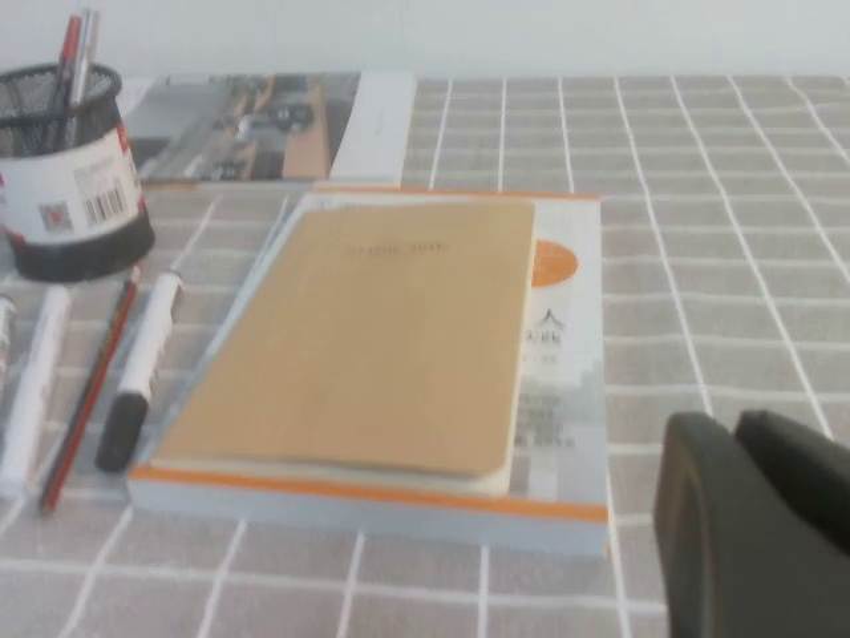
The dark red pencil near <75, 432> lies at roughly 0.36 m from the camera.
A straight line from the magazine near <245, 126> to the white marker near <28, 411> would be 0.35 m long.
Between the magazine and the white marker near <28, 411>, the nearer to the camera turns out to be the white marker.
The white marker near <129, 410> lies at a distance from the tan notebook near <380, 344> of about 0.11 m.
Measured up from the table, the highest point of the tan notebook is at 0.03 m.
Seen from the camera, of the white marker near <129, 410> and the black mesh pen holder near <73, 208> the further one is the black mesh pen holder.
